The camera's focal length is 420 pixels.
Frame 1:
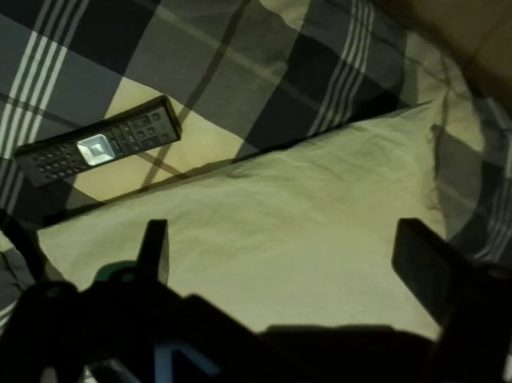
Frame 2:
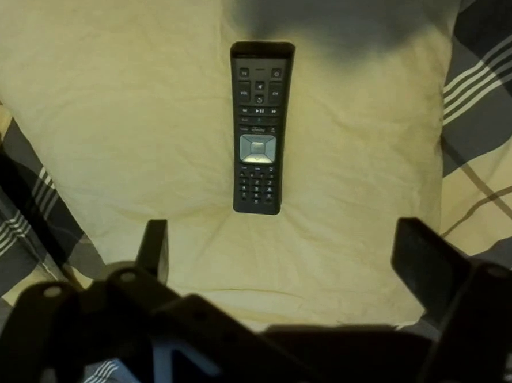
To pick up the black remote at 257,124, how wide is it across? 4.4 cm.
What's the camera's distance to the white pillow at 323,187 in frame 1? 46.9 cm.
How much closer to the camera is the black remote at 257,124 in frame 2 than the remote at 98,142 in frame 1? 10.5 cm.
